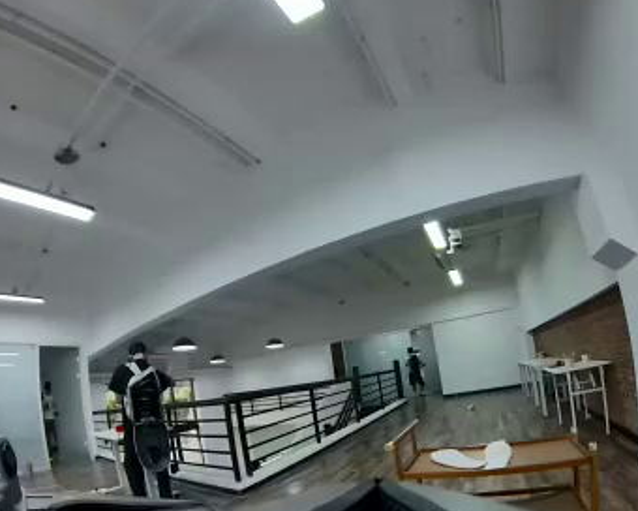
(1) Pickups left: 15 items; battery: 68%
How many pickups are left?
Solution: There are 15 items left to pick up.
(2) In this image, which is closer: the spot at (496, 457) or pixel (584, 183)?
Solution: the spot at (496, 457)
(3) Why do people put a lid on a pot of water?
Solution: A lid keeps the heat in so the water boils faster.
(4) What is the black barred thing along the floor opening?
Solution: A railing
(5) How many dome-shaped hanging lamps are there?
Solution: There are three dome-shaped hanging lamps.
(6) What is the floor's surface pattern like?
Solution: Wood planks
